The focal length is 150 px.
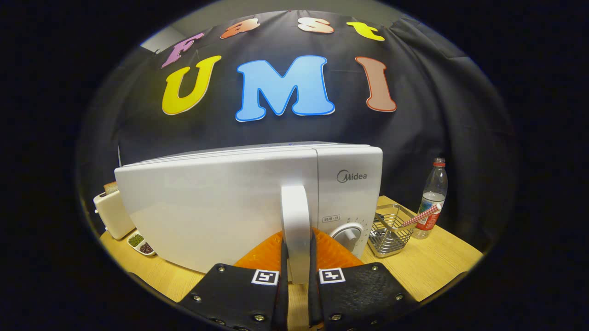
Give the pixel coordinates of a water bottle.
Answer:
(431, 199)

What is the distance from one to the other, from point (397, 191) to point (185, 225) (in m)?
0.638

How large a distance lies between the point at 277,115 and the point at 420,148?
0.565m

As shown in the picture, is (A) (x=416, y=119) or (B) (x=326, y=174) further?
(A) (x=416, y=119)

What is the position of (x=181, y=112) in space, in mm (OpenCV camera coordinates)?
(-459, -263, 409)

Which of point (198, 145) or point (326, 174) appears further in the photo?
point (198, 145)

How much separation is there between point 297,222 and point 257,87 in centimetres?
50.8

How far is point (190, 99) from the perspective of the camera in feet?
1.323

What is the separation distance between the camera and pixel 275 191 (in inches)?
4.87

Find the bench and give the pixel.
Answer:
(428, 266)

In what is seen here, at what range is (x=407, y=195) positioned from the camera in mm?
498

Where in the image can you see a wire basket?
(389,230)

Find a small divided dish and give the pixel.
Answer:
(141, 243)

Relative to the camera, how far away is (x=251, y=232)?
13.0 centimetres

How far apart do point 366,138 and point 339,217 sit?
414 mm

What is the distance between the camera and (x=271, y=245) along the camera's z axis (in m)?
0.104

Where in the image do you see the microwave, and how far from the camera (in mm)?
(248, 202), 123 mm

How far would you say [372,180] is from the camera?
13.3 centimetres

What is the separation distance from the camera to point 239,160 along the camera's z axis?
0.378 ft

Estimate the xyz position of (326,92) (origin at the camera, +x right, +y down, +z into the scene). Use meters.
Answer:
(0.091, -0.300, 0.430)

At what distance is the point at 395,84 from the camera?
42.0 cm

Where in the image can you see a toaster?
(112, 214)
